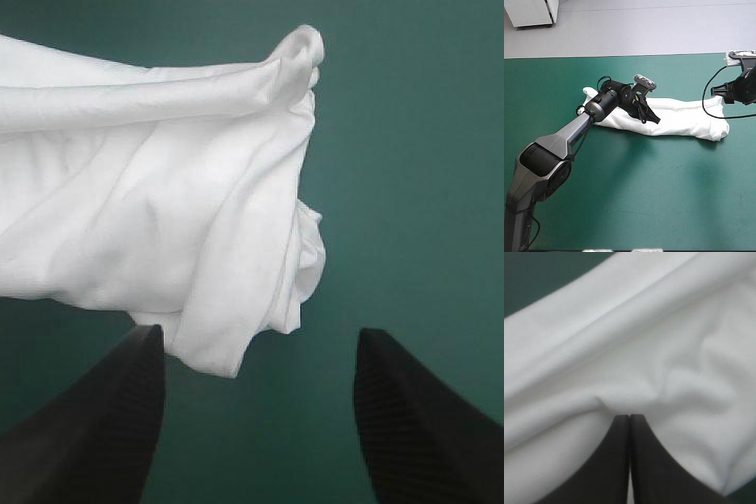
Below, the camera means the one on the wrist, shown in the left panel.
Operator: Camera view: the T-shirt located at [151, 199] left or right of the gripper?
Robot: left
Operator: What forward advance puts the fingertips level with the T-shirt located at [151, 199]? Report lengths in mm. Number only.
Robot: 134
